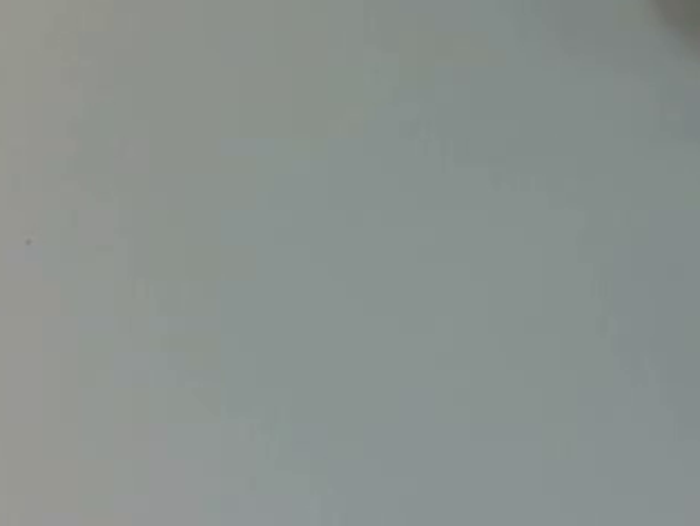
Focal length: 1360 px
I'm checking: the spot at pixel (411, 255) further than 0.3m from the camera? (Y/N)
Y.
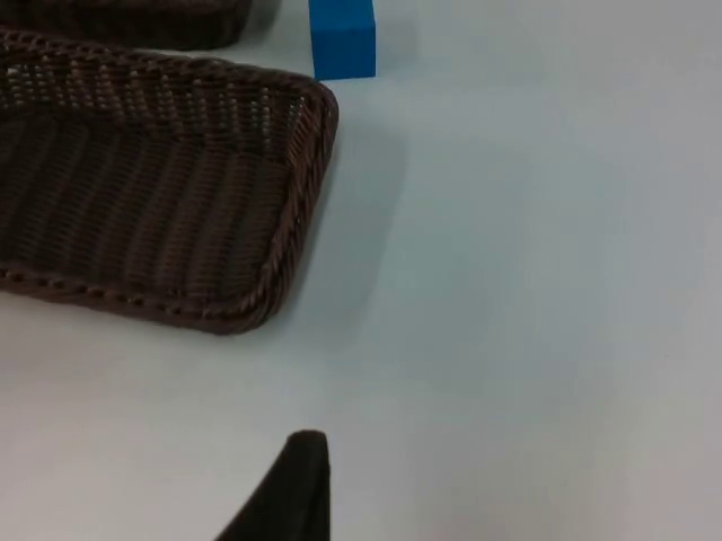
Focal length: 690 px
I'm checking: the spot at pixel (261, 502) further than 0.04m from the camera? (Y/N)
Y.
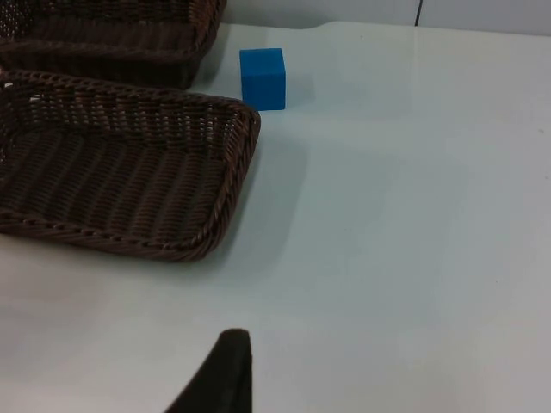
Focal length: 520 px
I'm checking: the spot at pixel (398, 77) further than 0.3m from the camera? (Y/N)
Y.
